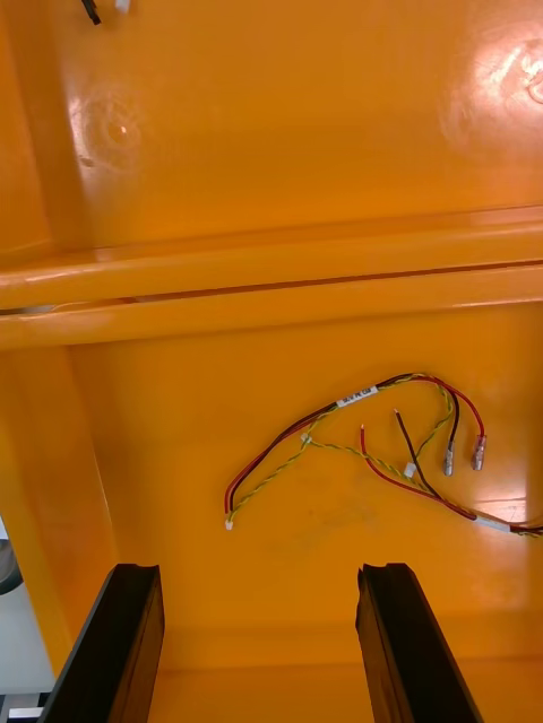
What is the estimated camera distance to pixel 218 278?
0.582 ft

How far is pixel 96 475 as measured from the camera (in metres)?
0.278

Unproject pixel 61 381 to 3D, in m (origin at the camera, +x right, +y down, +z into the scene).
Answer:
(-0.113, 0.011, 0.250)

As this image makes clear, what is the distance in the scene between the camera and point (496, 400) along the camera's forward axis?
256mm

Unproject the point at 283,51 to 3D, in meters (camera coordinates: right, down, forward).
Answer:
(0.010, -0.145, 0.206)

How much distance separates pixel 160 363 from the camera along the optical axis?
255 mm

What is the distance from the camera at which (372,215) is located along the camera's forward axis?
228 mm

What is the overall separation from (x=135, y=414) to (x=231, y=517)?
90mm

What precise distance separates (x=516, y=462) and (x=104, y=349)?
25.3 centimetres

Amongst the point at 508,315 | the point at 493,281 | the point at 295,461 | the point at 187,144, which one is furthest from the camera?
the point at 295,461

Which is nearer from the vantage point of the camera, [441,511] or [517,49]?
[517,49]

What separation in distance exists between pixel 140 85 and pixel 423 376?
208mm

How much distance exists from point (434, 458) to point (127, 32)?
27.7 centimetres

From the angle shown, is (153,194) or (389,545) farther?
(389,545)

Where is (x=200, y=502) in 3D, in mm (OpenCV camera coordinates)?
(-39, 89, 282)

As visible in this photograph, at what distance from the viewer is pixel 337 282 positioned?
0.582 feet

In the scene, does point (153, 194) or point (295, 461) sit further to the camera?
point (295, 461)

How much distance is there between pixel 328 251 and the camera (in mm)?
174

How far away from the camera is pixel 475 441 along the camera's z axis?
26.2 cm

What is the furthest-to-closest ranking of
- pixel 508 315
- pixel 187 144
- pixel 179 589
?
pixel 179 589
pixel 508 315
pixel 187 144

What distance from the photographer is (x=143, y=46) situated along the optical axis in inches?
8.18

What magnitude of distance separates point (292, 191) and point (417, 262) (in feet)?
0.275

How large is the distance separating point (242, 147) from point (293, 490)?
197mm
